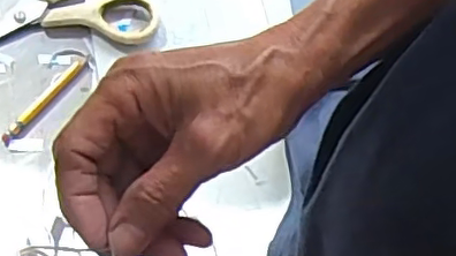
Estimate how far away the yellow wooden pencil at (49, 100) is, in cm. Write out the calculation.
Opposite edges: (85, 55), (5, 145)
Physical span parallel to the image plane ~ 9.2 cm
Span in pixels = sqrt((85 - 5)**2 + (145 - 55)**2) = 120 px
Focal length ~ 670 px
Depth = focal length * physical span / span in pixels = 670 * 9.2 / 120 = 51.4 cm
